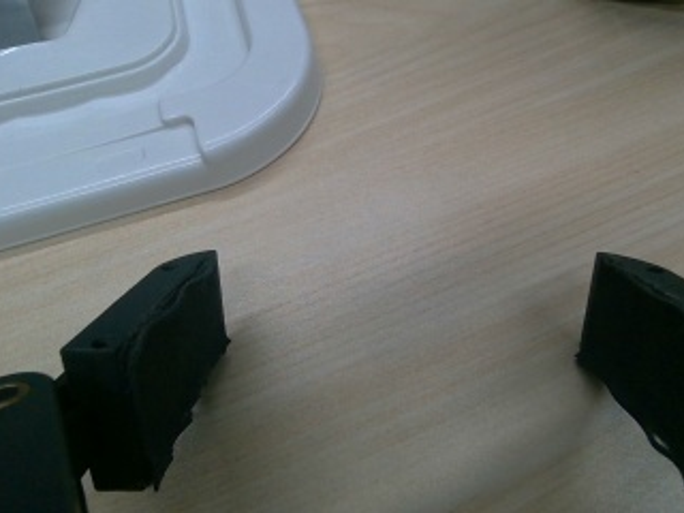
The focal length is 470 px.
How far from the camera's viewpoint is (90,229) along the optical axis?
12.3 centimetres

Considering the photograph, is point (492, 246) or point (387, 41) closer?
point (492, 246)

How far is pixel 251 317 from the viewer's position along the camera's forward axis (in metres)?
0.112

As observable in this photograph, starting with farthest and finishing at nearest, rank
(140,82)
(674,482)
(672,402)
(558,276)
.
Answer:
(140,82)
(558,276)
(674,482)
(672,402)

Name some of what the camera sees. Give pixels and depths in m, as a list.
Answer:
- white plastic lid (125, 129): 0.126 m

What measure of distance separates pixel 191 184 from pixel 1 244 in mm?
49

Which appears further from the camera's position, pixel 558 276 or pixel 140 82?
pixel 140 82

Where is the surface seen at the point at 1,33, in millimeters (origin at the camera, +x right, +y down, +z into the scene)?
(-98, -64, 137)

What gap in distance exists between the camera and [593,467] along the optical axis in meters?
0.094

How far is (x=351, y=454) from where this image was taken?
0.320ft

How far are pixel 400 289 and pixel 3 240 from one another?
0.327 ft

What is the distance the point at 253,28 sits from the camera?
138 mm

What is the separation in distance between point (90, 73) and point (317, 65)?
6.4cm

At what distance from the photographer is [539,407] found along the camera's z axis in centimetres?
10.0

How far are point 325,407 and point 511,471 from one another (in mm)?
41

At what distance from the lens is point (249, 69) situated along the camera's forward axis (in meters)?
0.130

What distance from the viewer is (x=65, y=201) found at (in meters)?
0.117

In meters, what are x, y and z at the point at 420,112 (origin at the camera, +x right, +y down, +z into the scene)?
(0.024, -0.043, 0.139)
